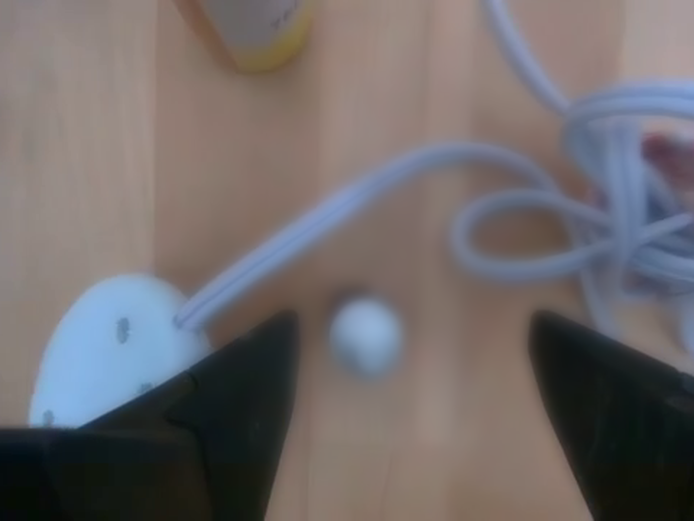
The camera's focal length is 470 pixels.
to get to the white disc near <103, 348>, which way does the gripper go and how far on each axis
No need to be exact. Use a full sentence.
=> Relative to the gripper's fingertips, the white disc near <103, 348> is positioned 75 millimeters left, 6 millimeters down and 6 millimeters forward.
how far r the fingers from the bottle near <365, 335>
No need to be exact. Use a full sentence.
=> The bottle near <365, 335> sits 11 millimeters from the gripper's fingertips.
